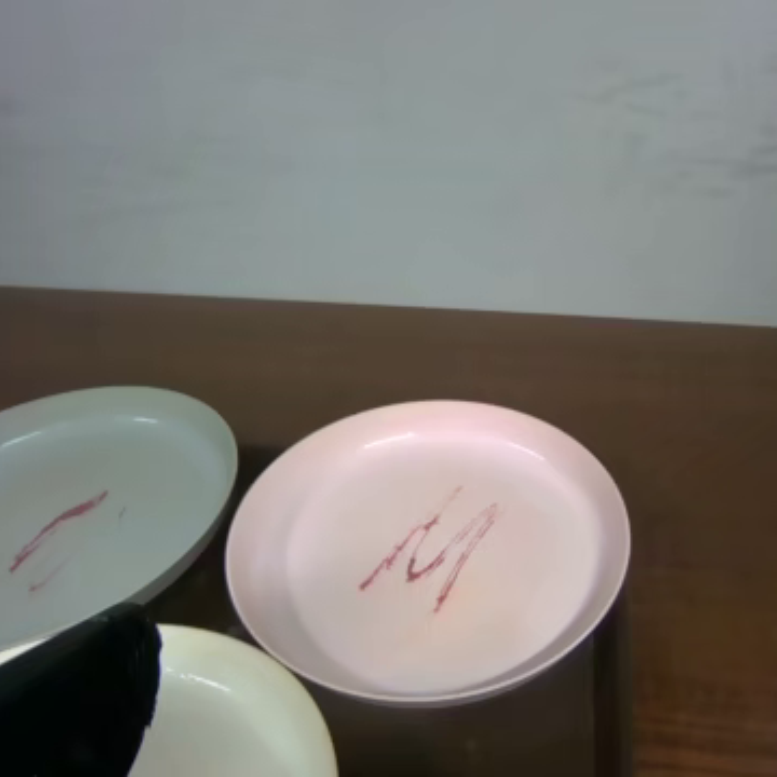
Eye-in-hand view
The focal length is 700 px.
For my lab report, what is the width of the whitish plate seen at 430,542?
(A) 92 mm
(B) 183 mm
(B) 183 mm

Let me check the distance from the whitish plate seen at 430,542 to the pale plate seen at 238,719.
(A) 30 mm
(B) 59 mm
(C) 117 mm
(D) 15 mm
(C) 117 mm

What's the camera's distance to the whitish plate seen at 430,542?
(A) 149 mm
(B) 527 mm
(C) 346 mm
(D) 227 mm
(C) 346 mm

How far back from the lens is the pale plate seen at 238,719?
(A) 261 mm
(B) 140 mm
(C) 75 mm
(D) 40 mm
(A) 261 mm

